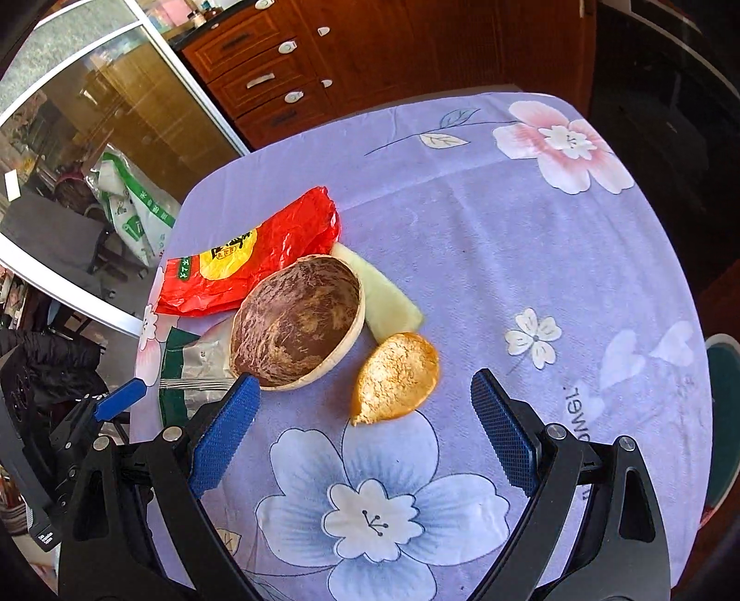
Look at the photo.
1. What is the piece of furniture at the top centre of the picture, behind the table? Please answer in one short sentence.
It is a brown wooden cabinet with drawers.
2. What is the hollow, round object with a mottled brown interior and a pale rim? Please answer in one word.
Shell
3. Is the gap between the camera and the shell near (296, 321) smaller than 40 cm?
yes
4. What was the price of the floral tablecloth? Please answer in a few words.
The photo cannot tell.
